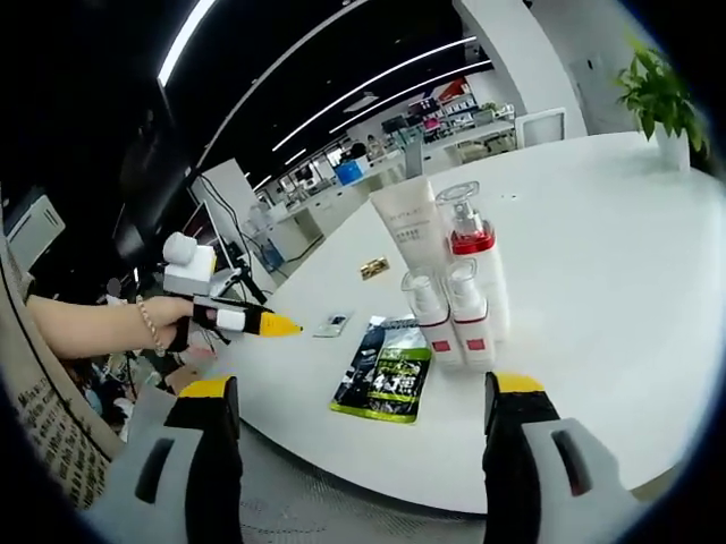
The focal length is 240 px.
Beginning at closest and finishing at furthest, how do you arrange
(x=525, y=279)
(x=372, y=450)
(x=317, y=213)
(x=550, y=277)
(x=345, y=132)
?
1. (x=372, y=450)
2. (x=550, y=277)
3. (x=525, y=279)
4. (x=317, y=213)
5. (x=345, y=132)

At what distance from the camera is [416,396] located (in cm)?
21.8

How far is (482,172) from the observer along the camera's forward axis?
0.741 m

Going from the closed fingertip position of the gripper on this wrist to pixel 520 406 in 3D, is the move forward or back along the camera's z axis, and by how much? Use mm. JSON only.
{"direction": "back", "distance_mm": 65}

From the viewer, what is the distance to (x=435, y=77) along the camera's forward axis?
3810 mm

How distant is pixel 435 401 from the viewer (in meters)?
0.204

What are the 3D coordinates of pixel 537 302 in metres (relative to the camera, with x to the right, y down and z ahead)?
(0.210, 0.036, 0.227)

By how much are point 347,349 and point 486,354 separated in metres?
0.212

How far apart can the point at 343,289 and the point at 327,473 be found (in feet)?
1.242

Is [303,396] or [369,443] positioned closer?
[369,443]

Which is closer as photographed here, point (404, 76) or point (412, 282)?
point (412, 282)

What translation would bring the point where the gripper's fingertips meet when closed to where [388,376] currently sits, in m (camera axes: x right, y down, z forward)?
(0.021, 0.067, 0.131)

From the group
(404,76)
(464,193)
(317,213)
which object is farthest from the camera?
(404,76)

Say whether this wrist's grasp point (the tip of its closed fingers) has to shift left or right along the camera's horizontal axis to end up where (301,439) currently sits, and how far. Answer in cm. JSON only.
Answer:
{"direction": "left", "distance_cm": 8.3}

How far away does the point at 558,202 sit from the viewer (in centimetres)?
35.1

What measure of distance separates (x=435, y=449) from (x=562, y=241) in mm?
338

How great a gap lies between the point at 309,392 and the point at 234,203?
4417 mm

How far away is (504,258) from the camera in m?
0.324

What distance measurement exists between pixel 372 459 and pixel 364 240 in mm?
605

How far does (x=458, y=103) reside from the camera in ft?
12.666

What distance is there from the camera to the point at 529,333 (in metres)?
0.203

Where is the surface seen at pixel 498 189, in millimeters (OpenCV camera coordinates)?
(375, -224, 547)

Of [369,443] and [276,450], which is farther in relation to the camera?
[276,450]

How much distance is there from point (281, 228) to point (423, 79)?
175.22 inches

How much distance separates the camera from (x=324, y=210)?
2989 millimetres

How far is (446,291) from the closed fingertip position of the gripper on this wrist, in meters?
0.082

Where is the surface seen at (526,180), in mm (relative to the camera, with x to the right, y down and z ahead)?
(456, -251, 506)
